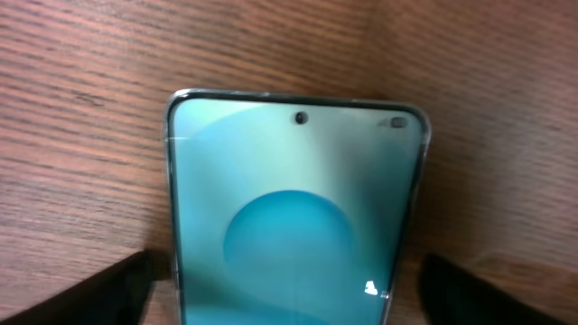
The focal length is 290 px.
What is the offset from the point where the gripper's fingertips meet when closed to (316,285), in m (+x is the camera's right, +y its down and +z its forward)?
(0.010, 0.006, 0.000)

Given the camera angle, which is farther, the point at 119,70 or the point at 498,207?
the point at 498,207

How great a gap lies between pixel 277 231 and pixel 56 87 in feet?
0.238

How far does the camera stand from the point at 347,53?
0.260 ft

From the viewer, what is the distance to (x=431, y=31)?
0.079m

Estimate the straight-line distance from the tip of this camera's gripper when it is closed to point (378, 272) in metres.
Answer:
0.030

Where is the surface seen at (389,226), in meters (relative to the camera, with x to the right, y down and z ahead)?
(0.031, 0.019, 0.090)

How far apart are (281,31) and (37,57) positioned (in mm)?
63

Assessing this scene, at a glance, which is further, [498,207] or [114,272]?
[498,207]

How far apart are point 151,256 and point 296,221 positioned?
0.049 meters

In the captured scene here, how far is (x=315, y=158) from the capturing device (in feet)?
0.269

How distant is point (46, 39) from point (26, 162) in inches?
1.40

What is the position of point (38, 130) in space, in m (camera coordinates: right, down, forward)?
(-0.070, -0.009, 0.081)

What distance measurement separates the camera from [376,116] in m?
0.078

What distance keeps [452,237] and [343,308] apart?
0.147ft

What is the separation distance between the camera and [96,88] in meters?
0.078

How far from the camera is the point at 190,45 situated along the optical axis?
0.250 ft

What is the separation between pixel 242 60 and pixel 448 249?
0.304 ft

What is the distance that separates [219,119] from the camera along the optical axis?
0.079 m

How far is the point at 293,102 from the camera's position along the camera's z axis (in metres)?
0.079

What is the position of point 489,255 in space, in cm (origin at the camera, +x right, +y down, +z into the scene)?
(7.2, 3.3, 10.4)

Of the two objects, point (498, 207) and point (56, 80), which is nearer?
point (56, 80)

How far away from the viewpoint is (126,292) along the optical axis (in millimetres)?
80

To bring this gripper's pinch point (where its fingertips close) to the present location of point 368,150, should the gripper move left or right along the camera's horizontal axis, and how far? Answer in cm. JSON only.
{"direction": "right", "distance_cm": 2.3}
